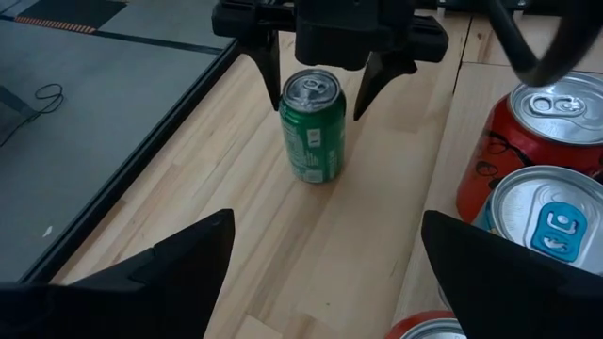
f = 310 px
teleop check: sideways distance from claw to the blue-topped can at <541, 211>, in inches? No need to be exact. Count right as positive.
4
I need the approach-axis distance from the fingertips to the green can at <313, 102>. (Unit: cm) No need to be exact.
18
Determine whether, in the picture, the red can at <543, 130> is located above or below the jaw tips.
above
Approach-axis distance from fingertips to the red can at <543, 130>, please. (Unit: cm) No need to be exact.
6
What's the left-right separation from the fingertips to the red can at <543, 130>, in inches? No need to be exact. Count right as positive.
5
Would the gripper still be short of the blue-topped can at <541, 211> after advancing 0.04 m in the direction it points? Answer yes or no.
no
